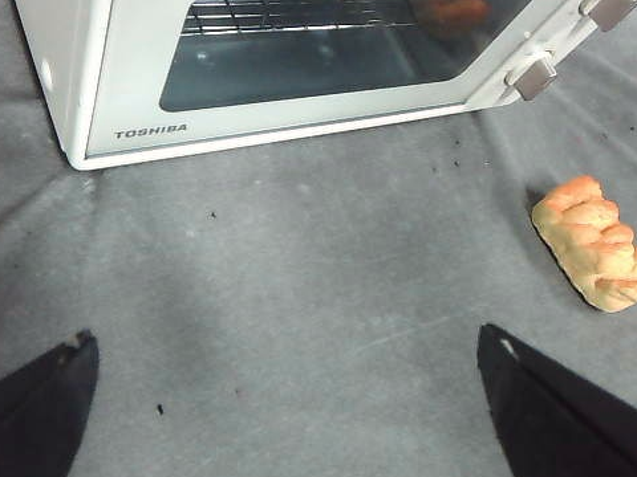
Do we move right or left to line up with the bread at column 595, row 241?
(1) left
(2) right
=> (2) right
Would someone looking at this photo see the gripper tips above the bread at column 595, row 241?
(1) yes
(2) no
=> (2) no
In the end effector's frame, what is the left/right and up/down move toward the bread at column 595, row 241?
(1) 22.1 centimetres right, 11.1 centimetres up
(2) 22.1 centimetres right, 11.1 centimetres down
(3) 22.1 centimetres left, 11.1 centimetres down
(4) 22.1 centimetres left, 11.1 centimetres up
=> (2) 22.1 centimetres right, 11.1 centimetres down
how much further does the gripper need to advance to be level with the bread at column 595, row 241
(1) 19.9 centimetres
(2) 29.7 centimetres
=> (2) 29.7 centimetres
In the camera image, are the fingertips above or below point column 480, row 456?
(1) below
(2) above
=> (2) above
